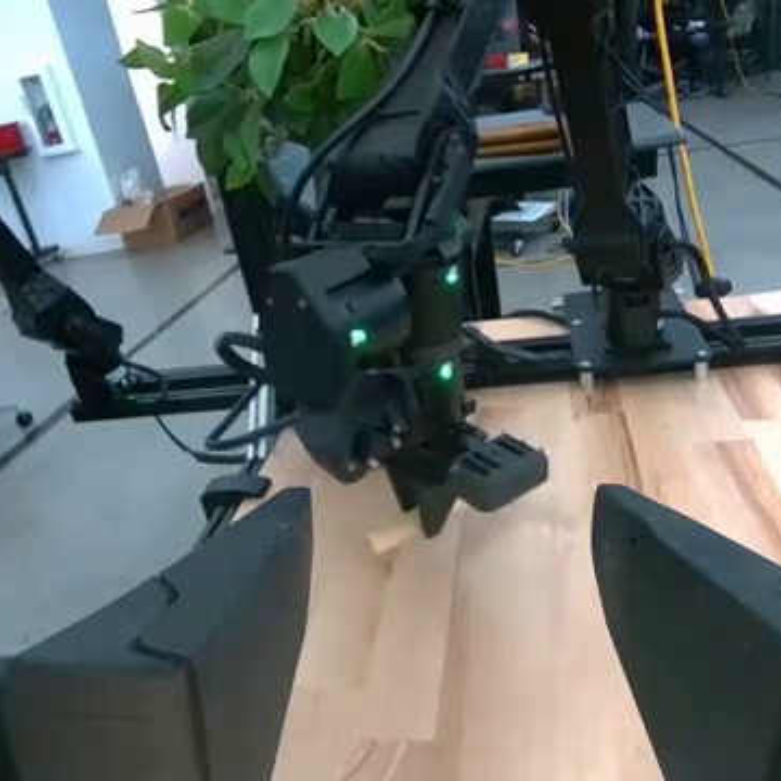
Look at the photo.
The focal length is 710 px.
hand-frame displacement to the slant at pixel x=393, y=534 ... Left 0 inches / down 9 inches / forward 15 inches
